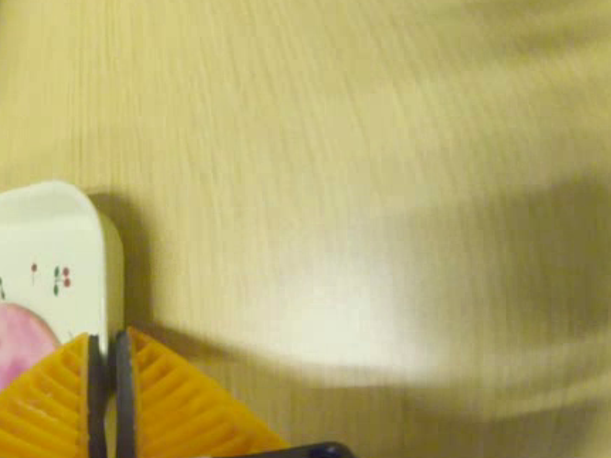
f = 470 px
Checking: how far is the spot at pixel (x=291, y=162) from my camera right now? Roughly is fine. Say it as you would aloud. Fourteen centimetres.
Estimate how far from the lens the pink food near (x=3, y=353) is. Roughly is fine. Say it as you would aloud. Fourteen centimetres.
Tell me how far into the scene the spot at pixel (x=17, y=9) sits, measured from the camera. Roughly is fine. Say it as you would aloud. Nineteen centimetres.
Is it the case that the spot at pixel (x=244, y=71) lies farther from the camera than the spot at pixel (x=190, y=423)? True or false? True.
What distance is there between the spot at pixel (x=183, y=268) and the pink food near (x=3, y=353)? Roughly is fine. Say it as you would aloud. Eight centimetres.
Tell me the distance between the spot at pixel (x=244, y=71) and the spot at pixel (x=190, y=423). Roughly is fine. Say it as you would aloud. Twelve centimetres.
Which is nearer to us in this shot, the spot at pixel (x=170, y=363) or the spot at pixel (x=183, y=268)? The spot at pixel (x=170, y=363).
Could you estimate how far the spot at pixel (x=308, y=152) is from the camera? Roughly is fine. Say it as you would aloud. Fourteen centimetres.
